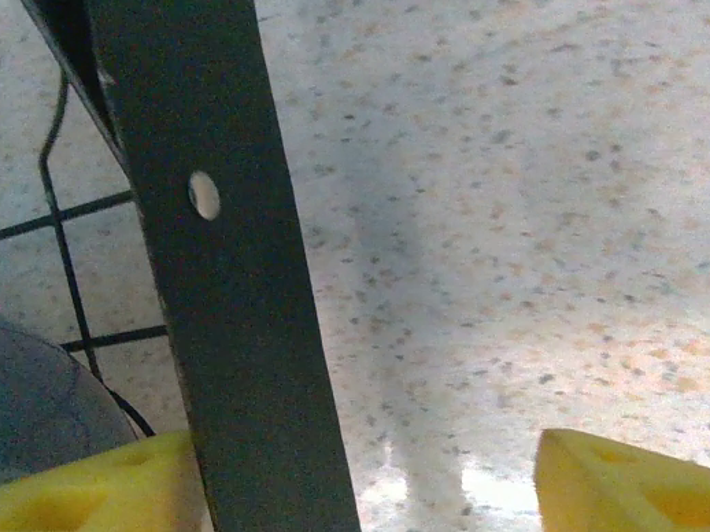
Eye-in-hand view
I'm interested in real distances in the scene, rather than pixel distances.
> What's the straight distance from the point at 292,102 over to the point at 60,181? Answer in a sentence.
It comes to 9.0 centimetres.
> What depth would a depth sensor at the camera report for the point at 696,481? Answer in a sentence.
It's about 7.0 centimetres away.
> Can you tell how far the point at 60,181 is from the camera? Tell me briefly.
Approximately 17.9 centimetres.
